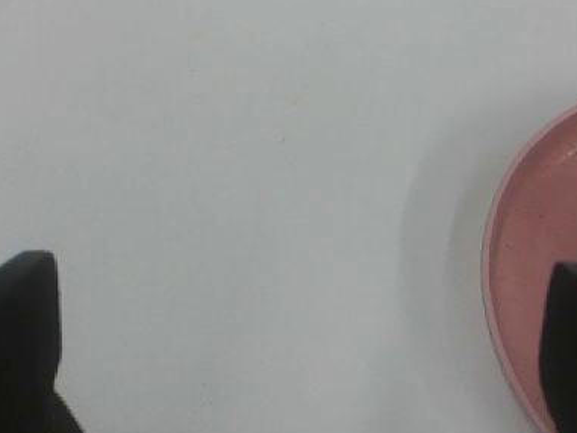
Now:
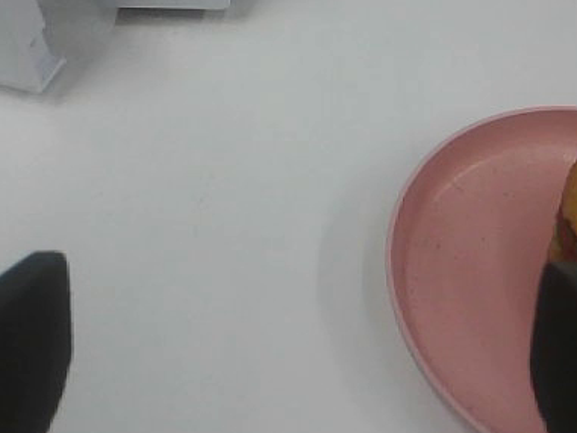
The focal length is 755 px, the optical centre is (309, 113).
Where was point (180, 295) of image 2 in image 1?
[258, 205]
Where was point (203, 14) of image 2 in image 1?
out of view
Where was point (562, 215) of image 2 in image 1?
out of view
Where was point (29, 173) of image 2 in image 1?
[120, 30]
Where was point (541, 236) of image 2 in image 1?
out of view
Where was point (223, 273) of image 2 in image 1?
[306, 190]
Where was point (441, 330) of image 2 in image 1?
[525, 311]
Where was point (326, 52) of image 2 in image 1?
out of view
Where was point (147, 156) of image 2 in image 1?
[245, 38]
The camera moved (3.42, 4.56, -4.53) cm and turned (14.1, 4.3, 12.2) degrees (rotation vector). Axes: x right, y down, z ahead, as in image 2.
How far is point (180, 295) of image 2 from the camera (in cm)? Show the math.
Match in image 1: (258, 205)
Lens distortion: small
Without the rotation = (258, 205) rotated by (-14.1, -4.3, -12.2) degrees = (239, 420)
Shift in y = 420 - 295 = 125 px
Pixels from centre = 420 - 113 = 307 px
Depth = (focal length * move down - pixels from centre * move ahead) / shift = (755 * 4.56 - 307 * (-4.53)) / 125 = (3442.8 - (-1390.71)) / 125 = 4833.51 / 125 = 38.7 cm
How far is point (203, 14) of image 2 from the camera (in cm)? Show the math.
Match in image 1: out of view, so can't triangulate
Depth by eye: about 54.3 cm
